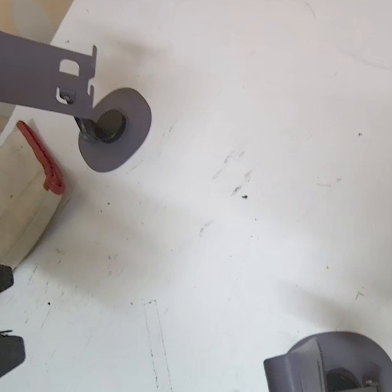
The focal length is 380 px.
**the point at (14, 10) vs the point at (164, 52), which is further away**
The point at (14, 10).

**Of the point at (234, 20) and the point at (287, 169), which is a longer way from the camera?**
The point at (234, 20).

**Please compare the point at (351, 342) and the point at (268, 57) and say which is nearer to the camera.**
The point at (351, 342).

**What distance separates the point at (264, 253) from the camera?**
Around 27.9 centimetres.

